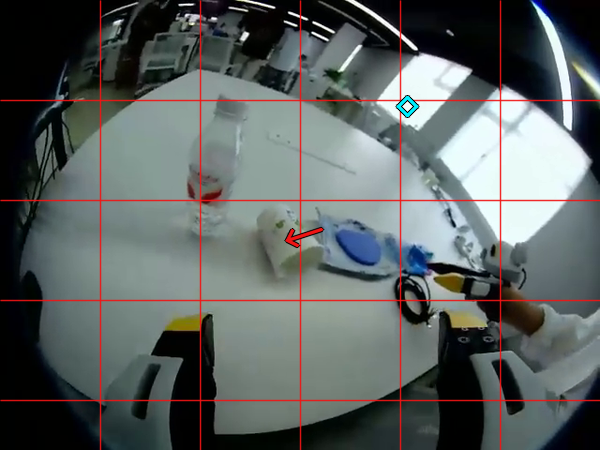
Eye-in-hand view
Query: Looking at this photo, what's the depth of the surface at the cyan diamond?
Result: 2.97 metres.
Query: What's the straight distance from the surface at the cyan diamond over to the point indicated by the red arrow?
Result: 4.01 metres.
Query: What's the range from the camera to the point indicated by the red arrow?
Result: 0.22 metres.
